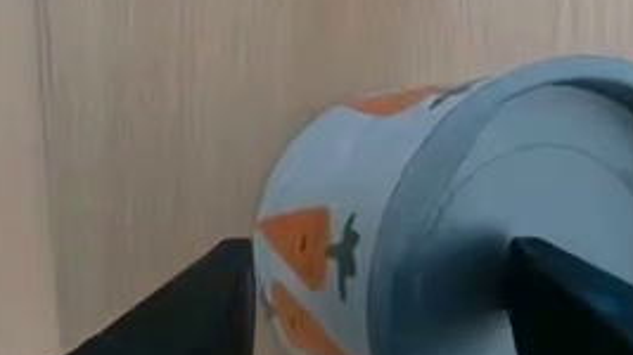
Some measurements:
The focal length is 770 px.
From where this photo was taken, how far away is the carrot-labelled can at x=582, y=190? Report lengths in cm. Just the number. 11.3
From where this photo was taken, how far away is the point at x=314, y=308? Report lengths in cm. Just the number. 11.9
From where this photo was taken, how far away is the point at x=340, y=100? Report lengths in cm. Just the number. 15.2
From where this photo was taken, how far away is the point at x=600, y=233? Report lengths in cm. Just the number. 11.5
